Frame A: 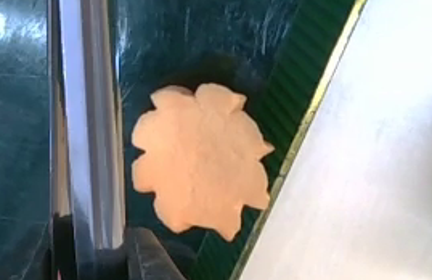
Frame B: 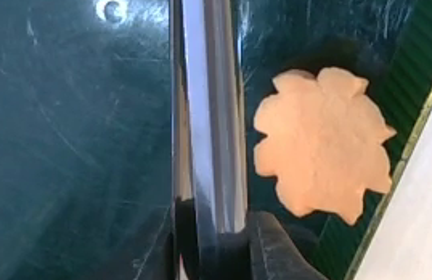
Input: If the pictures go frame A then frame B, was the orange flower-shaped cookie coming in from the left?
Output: yes
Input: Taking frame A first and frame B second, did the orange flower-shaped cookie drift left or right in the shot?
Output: right
